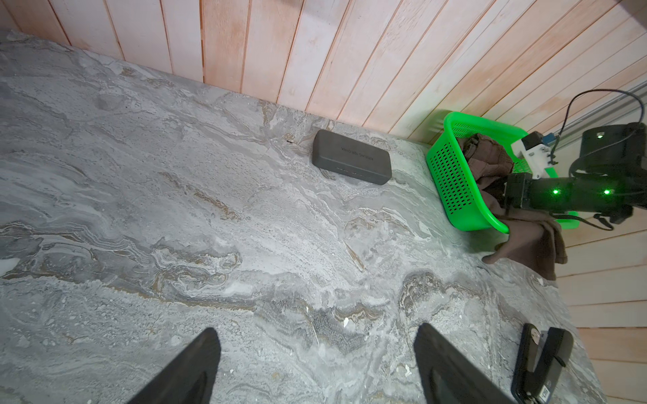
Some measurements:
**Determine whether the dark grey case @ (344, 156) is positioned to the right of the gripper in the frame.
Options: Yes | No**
Yes

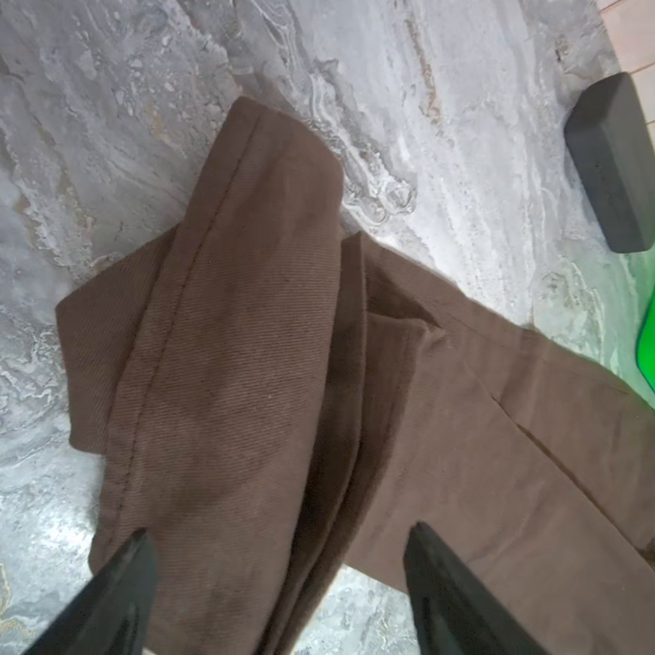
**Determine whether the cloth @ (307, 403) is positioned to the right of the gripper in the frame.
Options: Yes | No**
Yes

